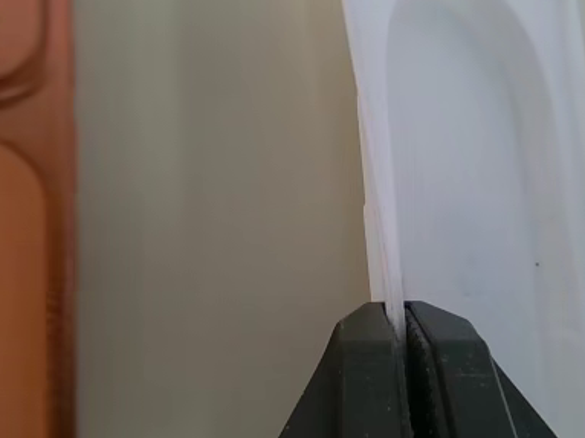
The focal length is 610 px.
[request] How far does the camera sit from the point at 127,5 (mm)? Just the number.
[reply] 113
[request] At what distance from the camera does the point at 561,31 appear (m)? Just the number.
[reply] 0.154
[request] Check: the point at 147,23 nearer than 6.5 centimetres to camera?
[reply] No
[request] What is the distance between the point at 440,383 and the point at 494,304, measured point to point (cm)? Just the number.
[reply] 6.7
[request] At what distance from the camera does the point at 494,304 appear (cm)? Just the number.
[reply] 12.8
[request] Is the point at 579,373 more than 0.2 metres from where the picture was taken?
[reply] No
